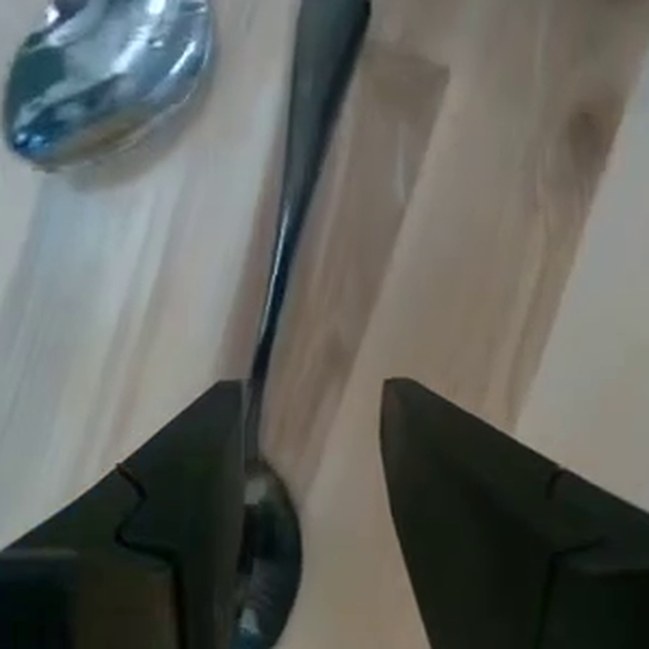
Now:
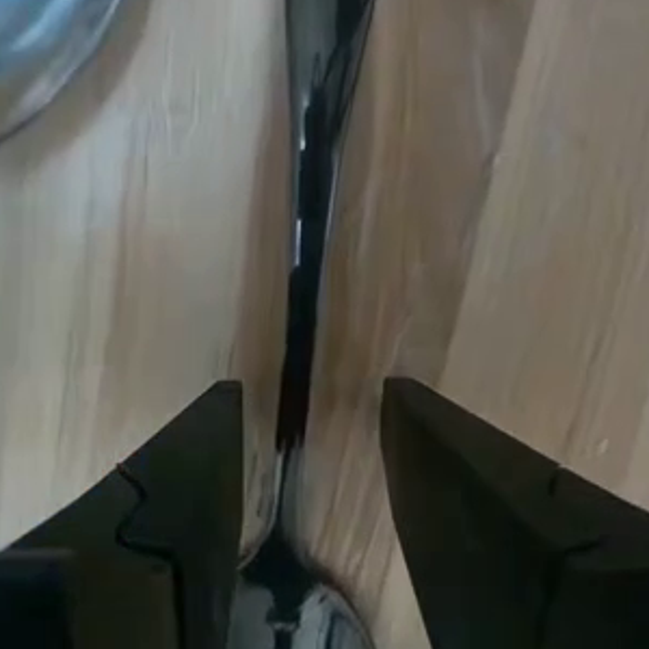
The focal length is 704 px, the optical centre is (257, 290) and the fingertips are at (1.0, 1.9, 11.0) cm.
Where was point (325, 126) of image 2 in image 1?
[308, 180]
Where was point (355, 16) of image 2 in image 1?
[331, 114]
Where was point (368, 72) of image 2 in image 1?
[335, 149]
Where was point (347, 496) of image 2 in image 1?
[292, 420]
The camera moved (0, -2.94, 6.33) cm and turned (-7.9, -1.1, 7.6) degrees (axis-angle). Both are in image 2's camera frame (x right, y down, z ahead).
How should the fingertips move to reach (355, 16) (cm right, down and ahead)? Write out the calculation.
Match in image 1: (331, 114)
Lens distortion: small
Corrected for the turn = (331, 114) rotated by (7.9, 1.1, -7.6) degrees = (317, -3)
Disparity in x = 317 - 355 = -38 px
Pixels from centre = 317 - 257 = 60 px
Depth = (focal length · move right - pixels from centre · move ahead) / disparity = (704 · 0 - 60 · 6.33) / (-38) = (0 - 379.8) / (-38) = -379.8 / (-38) = 10.0 cm
Right of the camera = (x - centre x) · depth / focal length = (355 - 257) · 10.0 / 704 = 1.4 cm
Down from the camera = (y - centre y) · depth / focal length = (16 - 290) · 10.0 / 704 = -3.9 cm
From the fingertips = (right, down, depth) - fingertips = (1.4, -3.9, 10.0) - (1.0, 1.9, 11.0) = (0.4, -5.8, -1.0) cm
Between the fingers? no
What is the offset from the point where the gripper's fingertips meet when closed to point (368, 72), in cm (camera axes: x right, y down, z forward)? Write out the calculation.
Match in image 1: (335, 149)
Lens distortion: small
Corrected for the turn = (335, 149) rotated by (7.9, 1.1, -7.6) degrees = (325, 34)
Disparity in x = 325 - 368 = -43 px
Pixels from centre = 325 - 257 = 68 px
Depth = (focal length · move right - pixels from centre · move ahead) / disparity = (704 · 0 - 68 · 6.33) / (-43) = (0 - 430.44) / (-43) = -430.44 / (-43) = 10.0 cm
Right of the camera = (x - centre x) · depth / focal length = (368 - 257) · 10.0 / 704 = 1.6 cm
Down from the camera = (y - centre y) · depth / focal length = (72 - 290) · 10.0 / 704 = -3.1 cm
From the fingertips = (right, down, depth) - fingertips = (1.6, -3.1, 10.0) - (1.0, 1.9, 11.0) = (0.6, -5.0, -1.0) cm
Between the fingers? no
